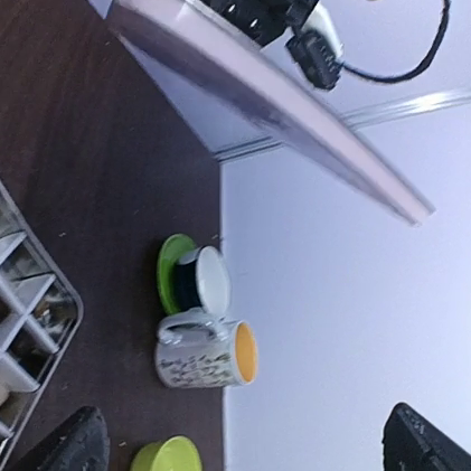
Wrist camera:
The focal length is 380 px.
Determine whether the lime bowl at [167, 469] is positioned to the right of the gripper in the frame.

Nope

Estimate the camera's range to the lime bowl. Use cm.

About 41.7 centimetres.

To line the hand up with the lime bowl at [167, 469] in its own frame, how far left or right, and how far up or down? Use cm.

Left 9.4 centimetres / down 36.7 centimetres.

